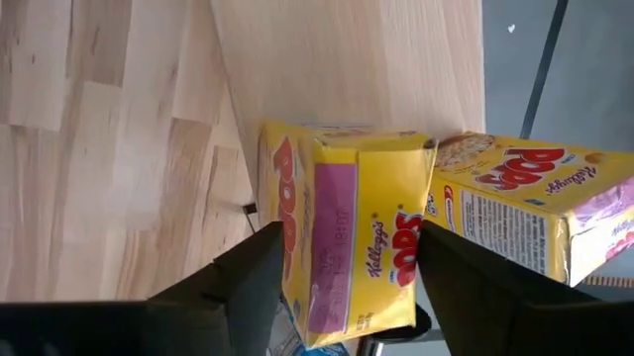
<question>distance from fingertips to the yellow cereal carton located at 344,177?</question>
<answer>About 0.024 meters</answer>
